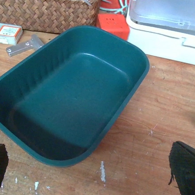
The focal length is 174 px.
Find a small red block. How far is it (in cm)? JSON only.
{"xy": [111, 25], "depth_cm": 35.0}
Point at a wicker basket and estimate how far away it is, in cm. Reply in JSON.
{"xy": [35, 7], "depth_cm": 35.5}
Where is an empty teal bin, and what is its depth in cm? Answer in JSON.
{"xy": [68, 96], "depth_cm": 30.7}
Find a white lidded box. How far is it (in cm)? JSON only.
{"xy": [181, 21], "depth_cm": 31.5}
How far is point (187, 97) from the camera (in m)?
0.333
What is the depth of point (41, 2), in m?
0.345
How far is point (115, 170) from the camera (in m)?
0.244
